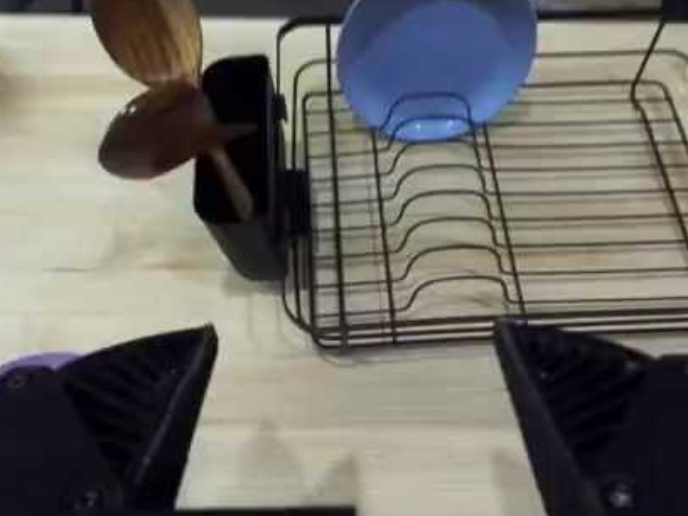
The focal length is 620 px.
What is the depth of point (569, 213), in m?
0.56
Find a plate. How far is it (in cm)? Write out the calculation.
Pixel: (437, 39)
Edge pixels: (338, 62), (532, 62)
Apparent size = 532 - 338 = 194 px
True size ≈ 17.4 cm
Distance from the camera = focal length * true size / apparent size = 620 * 17.4 / 194 = 55.6 cm
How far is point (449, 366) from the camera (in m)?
0.50
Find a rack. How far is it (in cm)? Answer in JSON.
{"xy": [543, 220], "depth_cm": 55.9}
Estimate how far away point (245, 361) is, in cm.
49.8
